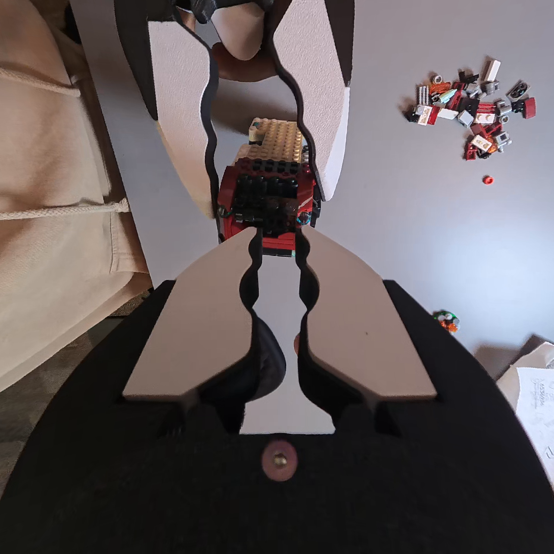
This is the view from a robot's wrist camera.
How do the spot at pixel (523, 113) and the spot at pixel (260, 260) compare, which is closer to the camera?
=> The spot at pixel (260, 260) is nearer.
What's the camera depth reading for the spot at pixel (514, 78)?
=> Looks like 253 mm.
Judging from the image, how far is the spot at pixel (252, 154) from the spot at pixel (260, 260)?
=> Just about 108 mm.
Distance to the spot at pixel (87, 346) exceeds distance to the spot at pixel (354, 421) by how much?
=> Just about 1353 mm.
